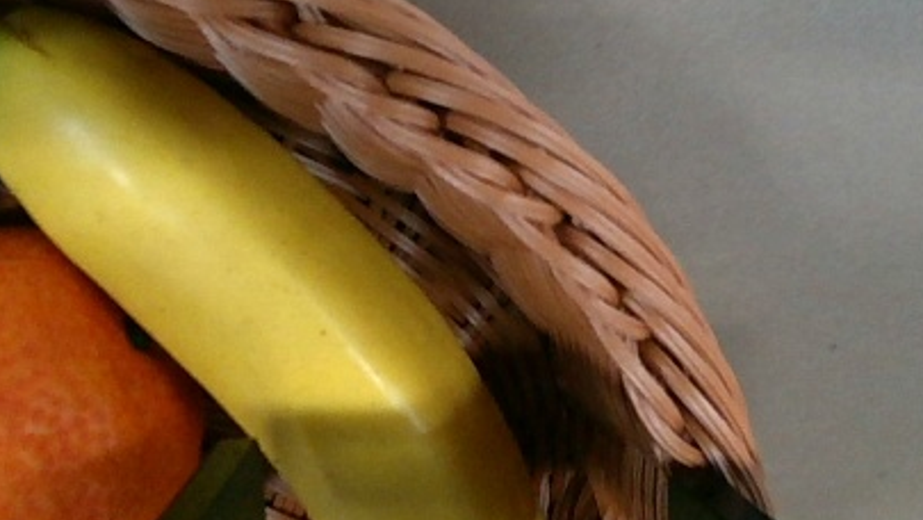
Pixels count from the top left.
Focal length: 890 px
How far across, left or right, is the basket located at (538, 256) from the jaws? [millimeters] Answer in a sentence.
With respect to the gripper tips, the lateral displacement of the basket located at (538, 256) is 12 mm to the right.
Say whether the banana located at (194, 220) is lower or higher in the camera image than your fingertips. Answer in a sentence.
In the camera image, the banana located at (194, 220) appears higher than the fingertips.
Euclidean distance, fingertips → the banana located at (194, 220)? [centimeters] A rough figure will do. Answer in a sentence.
The distance from the fingertips to the banana located at (194, 220) is 7 cm.
